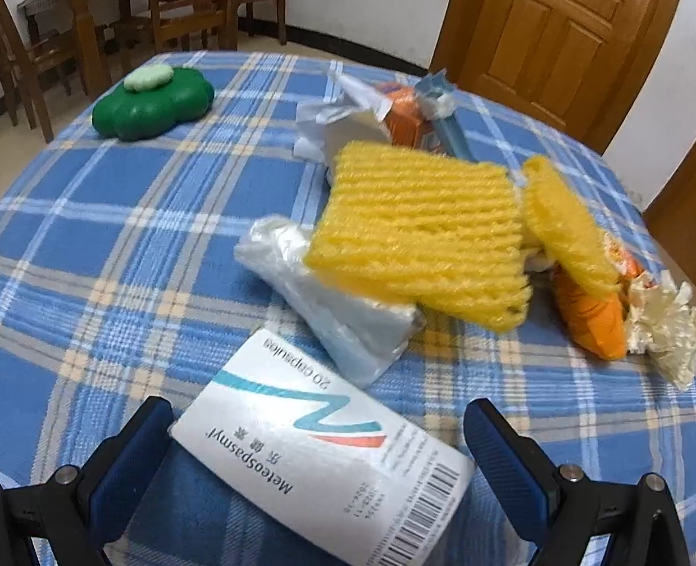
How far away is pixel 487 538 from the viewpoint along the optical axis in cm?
9.8

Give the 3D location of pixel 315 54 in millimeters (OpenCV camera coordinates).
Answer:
(-164, -1381, 1753)

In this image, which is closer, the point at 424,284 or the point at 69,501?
the point at 69,501

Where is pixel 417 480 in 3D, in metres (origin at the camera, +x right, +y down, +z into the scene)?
(0.022, 0.059, 0.091)

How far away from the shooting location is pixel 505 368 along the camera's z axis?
142 mm

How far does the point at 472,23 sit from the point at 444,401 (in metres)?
1.969

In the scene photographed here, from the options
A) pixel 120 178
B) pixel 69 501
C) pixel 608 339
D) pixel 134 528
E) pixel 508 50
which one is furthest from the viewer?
pixel 508 50

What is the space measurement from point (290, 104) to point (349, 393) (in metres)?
0.226

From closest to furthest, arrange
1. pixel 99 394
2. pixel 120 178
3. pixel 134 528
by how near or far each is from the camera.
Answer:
pixel 134 528 → pixel 99 394 → pixel 120 178

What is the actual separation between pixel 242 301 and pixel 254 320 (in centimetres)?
1.0

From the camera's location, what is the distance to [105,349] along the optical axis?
0.115 m

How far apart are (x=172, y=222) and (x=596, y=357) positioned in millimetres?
240

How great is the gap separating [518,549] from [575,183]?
297mm

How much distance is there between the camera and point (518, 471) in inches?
2.80

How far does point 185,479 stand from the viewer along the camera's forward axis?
0.095m

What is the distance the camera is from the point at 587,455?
12.1 cm

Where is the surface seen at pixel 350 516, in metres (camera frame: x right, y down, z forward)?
(0.002, 0.067, 0.083)

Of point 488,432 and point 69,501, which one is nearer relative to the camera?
point 69,501

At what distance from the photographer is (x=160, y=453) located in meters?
0.088

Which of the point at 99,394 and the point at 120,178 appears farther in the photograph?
the point at 120,178

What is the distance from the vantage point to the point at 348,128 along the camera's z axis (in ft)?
0.498

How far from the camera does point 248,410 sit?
0.316 feet

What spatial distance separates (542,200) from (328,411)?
11.7 centimetres
